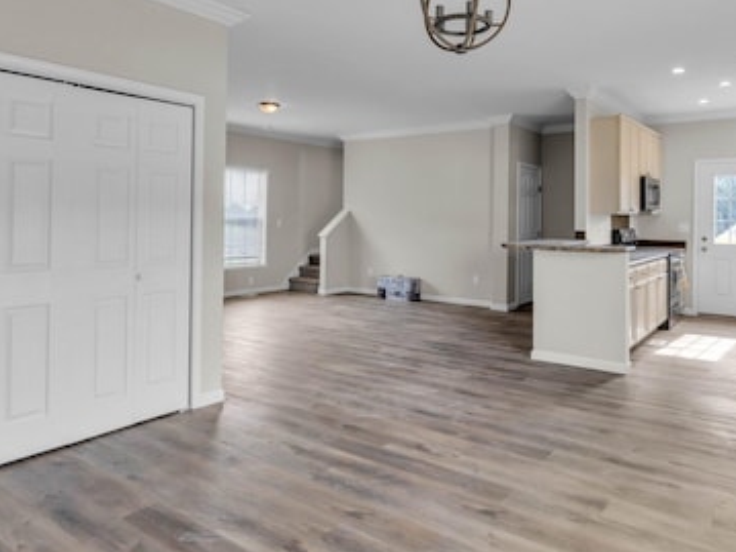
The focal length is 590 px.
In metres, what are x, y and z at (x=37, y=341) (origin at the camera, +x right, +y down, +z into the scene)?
(-1.73, 0.33, 3.29)

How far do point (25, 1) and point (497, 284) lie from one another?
638cm

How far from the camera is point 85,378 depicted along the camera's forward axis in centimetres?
351

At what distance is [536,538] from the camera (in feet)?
7.96

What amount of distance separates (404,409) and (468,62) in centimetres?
310

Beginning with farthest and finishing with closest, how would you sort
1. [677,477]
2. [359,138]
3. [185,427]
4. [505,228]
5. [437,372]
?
[359,138]
[505,228]
[437,372]
[185,427]
[677,477]

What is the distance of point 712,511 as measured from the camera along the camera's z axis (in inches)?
102

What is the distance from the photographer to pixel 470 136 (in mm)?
8310

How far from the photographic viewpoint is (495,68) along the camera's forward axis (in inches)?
209

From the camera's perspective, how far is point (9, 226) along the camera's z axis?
3113 mm

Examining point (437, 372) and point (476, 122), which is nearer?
point (437, 372)

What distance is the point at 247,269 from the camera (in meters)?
9.74

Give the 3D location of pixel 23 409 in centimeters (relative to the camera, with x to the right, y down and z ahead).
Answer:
(-177, 67, 327)

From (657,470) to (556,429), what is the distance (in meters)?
0.68

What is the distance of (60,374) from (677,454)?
3.39 metres

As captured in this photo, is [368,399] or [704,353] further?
[704,353]

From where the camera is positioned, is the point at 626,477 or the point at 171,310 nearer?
the point at 626,477

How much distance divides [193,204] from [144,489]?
1.76m

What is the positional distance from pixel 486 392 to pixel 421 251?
4834mm

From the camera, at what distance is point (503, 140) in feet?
25.7

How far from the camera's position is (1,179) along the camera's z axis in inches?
120

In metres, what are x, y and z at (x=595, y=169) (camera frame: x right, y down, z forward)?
(2.45, -1.16, 6.09)

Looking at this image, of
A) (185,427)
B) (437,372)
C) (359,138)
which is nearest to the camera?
(185,427)
